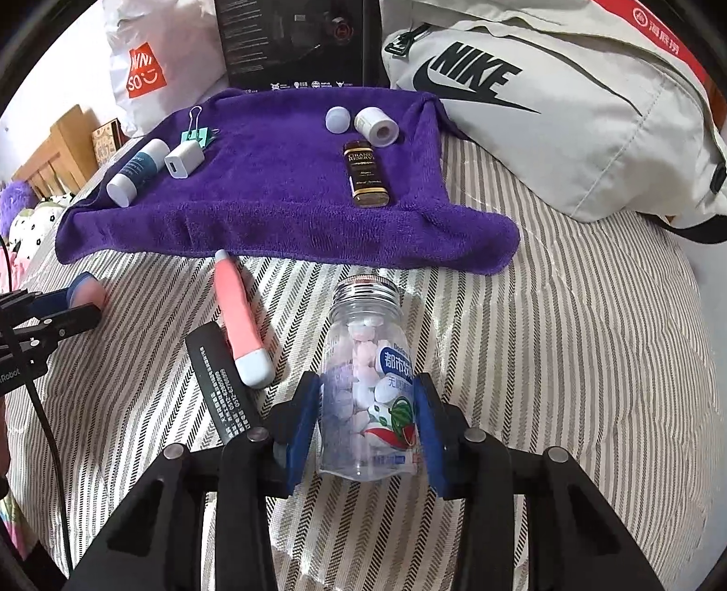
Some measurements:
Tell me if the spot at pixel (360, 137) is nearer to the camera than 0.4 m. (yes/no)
Yes
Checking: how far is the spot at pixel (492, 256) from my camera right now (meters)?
0.140 m
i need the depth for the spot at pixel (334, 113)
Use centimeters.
22.5 cm
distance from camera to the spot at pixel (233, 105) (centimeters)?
25.8 cm
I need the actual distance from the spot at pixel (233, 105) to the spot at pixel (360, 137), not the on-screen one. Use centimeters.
17.4 cm
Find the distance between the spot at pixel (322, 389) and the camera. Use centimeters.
10.7 cm
